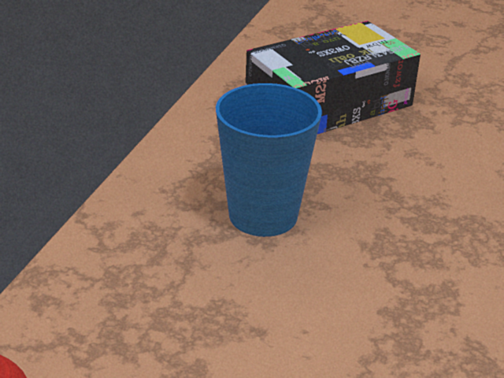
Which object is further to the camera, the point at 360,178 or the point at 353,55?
the point at 353,55

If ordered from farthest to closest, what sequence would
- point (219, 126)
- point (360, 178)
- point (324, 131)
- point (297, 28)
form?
point (297, 28)
point (324, 131)
point (360, 178)
point (219, 126)

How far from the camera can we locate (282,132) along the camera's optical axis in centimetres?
80.8

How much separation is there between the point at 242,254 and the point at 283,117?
5.04 inches

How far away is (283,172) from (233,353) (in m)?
0.160

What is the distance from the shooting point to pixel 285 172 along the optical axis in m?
0.748

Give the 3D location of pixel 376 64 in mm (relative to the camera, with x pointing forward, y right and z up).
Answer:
(931, 128, 128)

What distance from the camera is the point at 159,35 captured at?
2840 mm

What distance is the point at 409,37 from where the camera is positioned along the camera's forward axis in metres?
1.134

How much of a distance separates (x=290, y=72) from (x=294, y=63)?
21 millimetres

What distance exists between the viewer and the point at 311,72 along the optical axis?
2.997 ft

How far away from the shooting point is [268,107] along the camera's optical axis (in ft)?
2.623

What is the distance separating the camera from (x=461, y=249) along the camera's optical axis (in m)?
0.790

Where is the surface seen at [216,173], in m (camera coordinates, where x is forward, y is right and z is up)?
(0.873, -0.035, 0.015)

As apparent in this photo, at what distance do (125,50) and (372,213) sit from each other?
203.4 centimetres

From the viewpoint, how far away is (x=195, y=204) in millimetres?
831

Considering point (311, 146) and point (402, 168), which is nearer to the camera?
point (311, 146)
